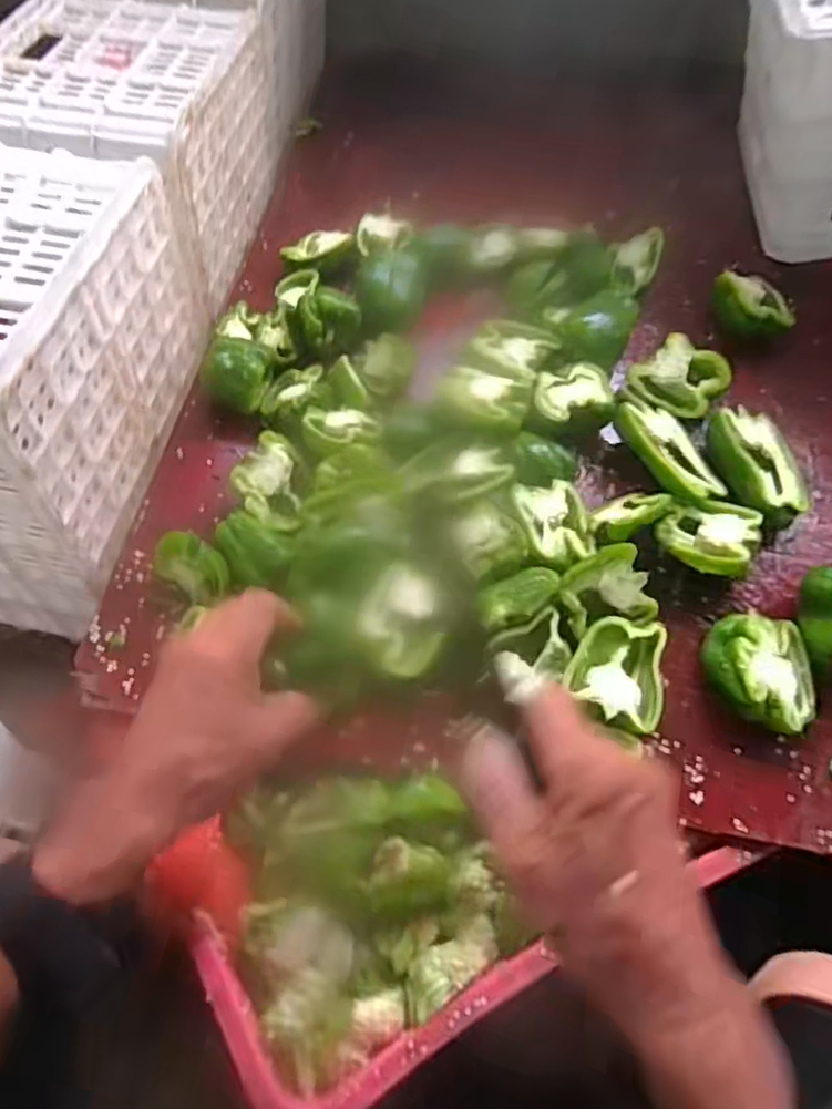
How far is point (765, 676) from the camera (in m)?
0.561
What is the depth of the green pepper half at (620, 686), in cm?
59.4
